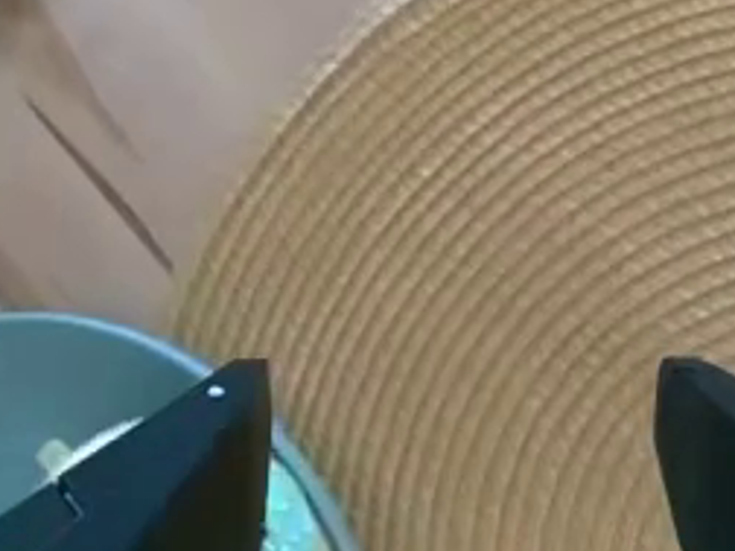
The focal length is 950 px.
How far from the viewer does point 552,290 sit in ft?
0.742

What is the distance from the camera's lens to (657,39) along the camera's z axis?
0.224 meters

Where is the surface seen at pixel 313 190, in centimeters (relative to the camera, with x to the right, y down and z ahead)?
(-1.4, -2.2, 24.2)

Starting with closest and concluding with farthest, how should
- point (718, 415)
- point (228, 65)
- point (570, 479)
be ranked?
point (718, 415), point (570, 479), point (228, 65)

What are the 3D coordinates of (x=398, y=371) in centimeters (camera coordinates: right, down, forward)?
(0.8, 2.4, 23.5)

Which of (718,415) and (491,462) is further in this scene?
(491,462)

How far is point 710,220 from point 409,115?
7.7cm

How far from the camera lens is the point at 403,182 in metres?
0.237

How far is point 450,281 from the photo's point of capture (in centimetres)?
23.3

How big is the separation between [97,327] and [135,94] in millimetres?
65

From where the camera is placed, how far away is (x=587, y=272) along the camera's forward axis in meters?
0.224

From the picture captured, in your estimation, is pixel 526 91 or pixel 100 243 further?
pixel 100 243

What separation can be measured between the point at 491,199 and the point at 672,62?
0.176 ft

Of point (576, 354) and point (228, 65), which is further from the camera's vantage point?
point (228, 65)

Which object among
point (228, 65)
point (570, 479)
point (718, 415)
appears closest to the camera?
point (718, 415)

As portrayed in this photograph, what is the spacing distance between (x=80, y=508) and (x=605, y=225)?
17.5 cm

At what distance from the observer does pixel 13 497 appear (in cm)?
25.5

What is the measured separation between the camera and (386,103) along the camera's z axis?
0.784ft

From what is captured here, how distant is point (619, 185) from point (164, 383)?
121 mm

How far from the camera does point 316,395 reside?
0.239 metres

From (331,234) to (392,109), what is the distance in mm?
35

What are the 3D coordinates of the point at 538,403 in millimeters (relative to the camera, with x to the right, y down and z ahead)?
(41, 30, 225)

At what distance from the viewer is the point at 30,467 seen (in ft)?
0.831
